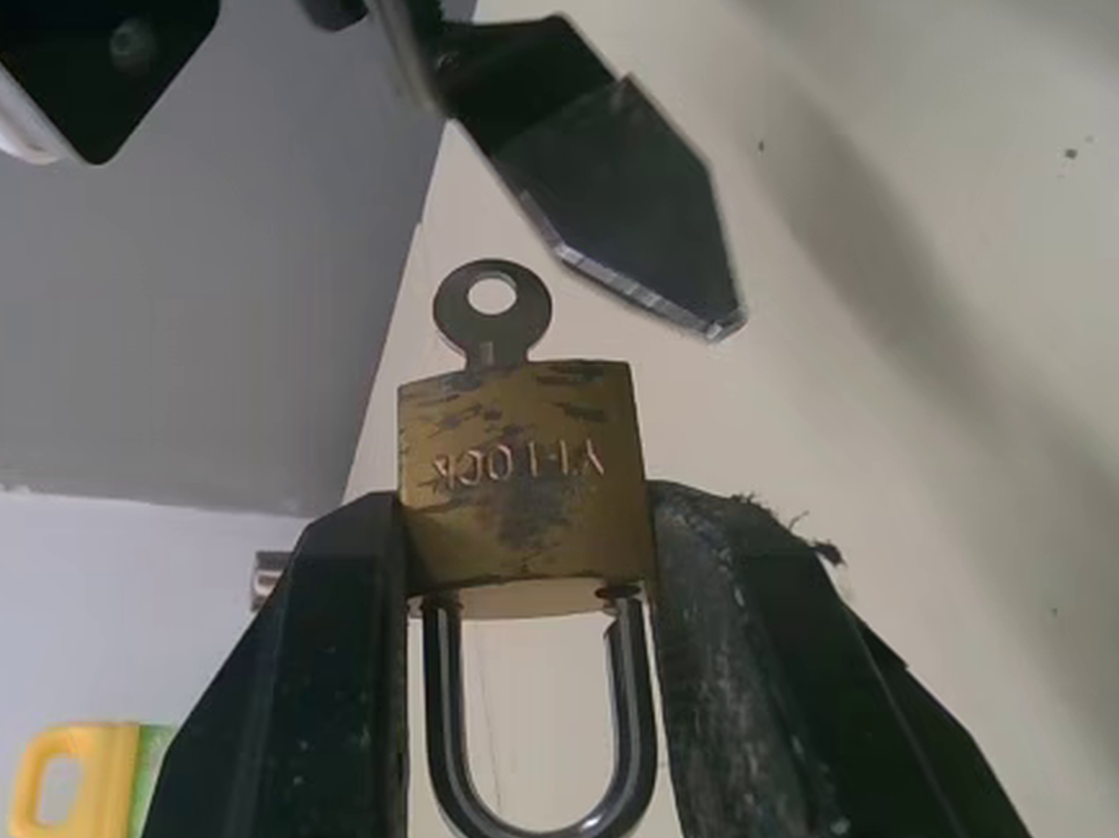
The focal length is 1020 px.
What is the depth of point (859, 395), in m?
0.198
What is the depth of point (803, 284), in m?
0.222
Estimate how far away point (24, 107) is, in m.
0.154
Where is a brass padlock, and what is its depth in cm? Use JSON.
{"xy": [522, 460], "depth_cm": 9.9}
